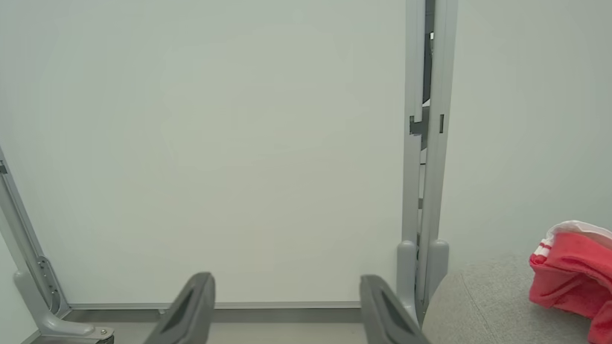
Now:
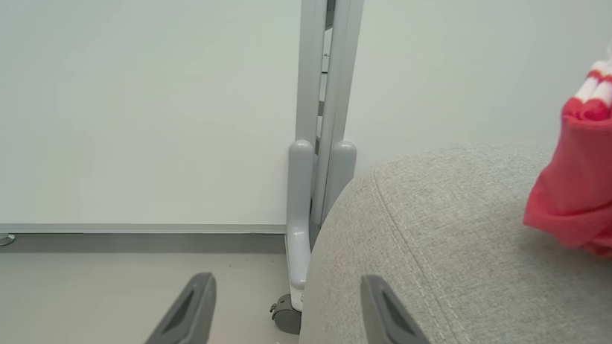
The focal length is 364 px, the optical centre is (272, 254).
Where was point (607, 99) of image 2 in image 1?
[545, 254]
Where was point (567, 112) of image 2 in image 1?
[531, 258]
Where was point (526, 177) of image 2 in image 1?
hidden
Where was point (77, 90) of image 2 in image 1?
[257, 217]
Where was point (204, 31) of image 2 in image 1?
[339, 179]
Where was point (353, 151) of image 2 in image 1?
[446, 247]
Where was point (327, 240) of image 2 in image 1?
[434, 310]
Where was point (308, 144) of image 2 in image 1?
[412, 242]
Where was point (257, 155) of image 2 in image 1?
[373, 252]
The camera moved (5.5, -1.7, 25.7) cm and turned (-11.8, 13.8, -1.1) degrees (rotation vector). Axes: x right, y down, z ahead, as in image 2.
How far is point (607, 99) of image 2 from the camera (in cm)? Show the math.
Match in image 1: (545, 254)
Lens distortion: too large to triangulate
Depth by eye ≈ 11.8 cm
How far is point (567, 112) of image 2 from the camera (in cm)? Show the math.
Match in image 1: (531, 258)
Lens distortion: too large to triangulate
Depth by eye ≈ 12.3 cm
